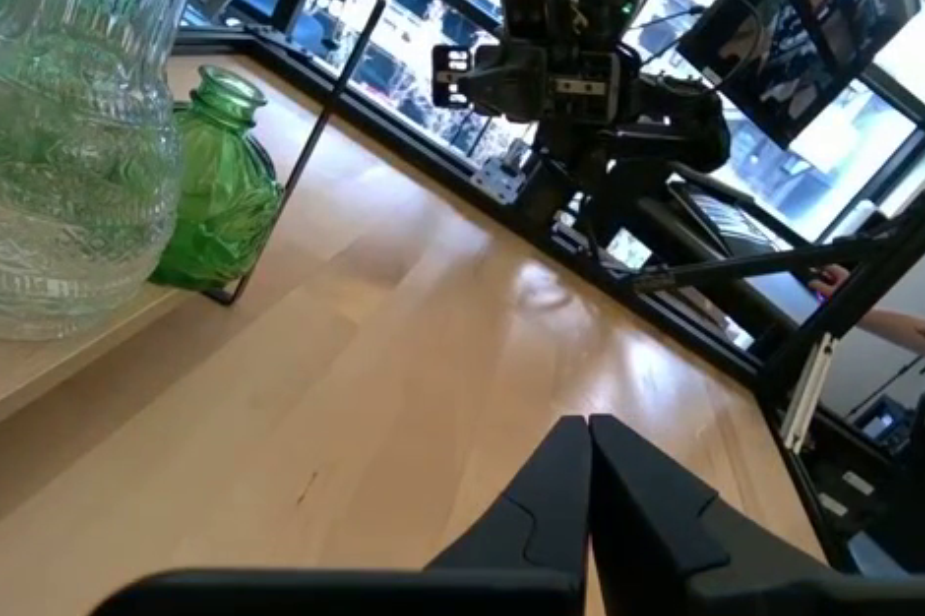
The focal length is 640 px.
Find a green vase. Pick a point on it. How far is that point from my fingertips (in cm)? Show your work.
Where the fingertips would meet: at (582, 440), depth ~ 11.0 cm
Green vase: at (231, 191), depth ~ 25.3 cm
Ahead = object depth - fingertip depth = 25.3 - 11.0 = 14.3 cm
Right of the fingertips ~ -12.7 cm
Down from the fingertips ~ -7.4 cm
Straight-line distance = sqrt(ahead**2 + right**2 + down**2) = sqrt(14.3**2 + (-12.7)**2 + (-7.4)**2) = 20.5 cm
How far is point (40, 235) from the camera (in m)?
0.18
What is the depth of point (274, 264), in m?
0.39
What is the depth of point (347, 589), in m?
0.03
